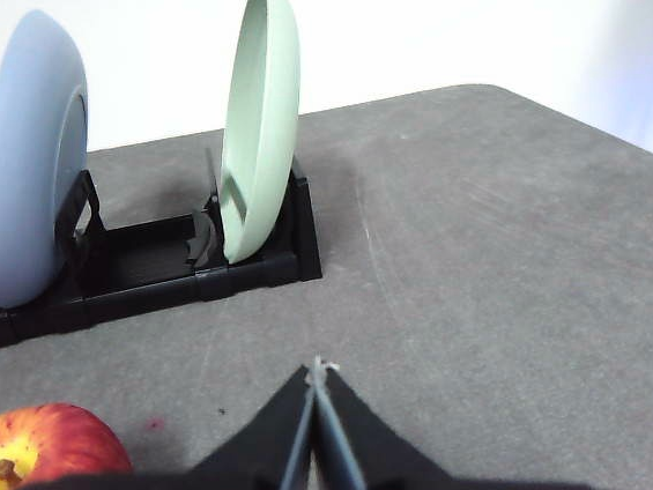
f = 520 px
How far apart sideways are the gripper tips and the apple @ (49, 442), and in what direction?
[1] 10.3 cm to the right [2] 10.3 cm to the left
[2] 10.3 cm to the left
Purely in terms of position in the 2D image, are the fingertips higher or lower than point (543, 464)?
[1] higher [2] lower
[1] higher
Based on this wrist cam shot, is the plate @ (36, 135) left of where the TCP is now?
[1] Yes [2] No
[1] Yes
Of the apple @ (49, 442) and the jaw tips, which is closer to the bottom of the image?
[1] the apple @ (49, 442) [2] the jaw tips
[1] the apple @ (49, 442)
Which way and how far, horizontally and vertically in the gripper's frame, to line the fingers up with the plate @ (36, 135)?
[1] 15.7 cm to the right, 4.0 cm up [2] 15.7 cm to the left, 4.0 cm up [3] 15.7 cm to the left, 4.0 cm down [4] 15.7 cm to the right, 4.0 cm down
[2] 15.7 cm to the left, 4.0 cm up
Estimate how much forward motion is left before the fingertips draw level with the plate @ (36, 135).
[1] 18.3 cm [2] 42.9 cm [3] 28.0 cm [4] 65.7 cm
[1] 18.3 cm
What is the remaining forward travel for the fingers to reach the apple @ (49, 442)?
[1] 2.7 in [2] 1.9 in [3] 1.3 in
[2] 1.9 in
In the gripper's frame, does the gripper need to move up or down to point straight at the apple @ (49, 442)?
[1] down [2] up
[1] down
